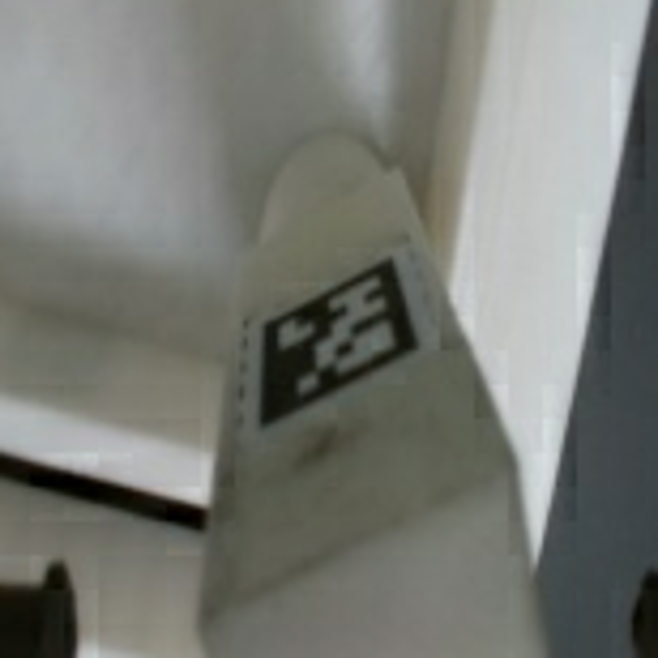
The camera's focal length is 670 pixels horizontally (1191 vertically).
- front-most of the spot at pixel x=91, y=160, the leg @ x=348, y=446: the leg @ x=348, y=446
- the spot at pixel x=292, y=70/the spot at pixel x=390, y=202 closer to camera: the spot at pixel x=390, y=202
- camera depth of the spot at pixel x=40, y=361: 14.1cm
